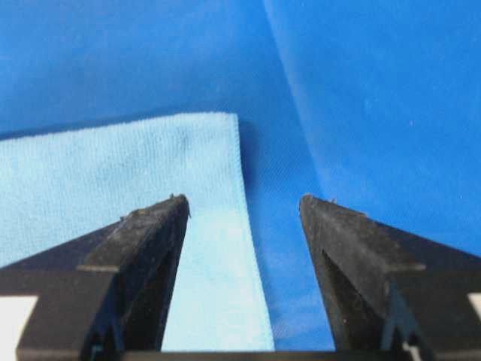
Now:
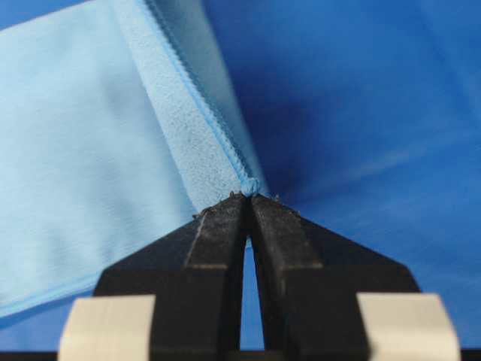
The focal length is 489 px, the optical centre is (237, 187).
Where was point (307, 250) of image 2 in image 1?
on the gripper
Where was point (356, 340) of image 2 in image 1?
on the gripper
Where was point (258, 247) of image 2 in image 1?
on the gripper
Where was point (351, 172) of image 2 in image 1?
out of view
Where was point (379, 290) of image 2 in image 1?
on the gripper
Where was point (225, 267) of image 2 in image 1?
on the gripper
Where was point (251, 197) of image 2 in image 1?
on the gripper
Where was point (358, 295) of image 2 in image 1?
on the gripper
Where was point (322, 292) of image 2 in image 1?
on the gripper
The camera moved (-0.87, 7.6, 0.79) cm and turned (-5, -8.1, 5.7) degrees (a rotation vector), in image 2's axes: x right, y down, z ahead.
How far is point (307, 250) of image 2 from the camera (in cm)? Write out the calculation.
Same point in image 1: it moves with the camera, so can't triangulate
Estimated depth ≈ 9.8 cm
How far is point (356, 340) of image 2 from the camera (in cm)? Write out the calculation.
Same point in image 1: it moves with the camera, so can't triangulate
Estimated depth ≈ 7.7 cm
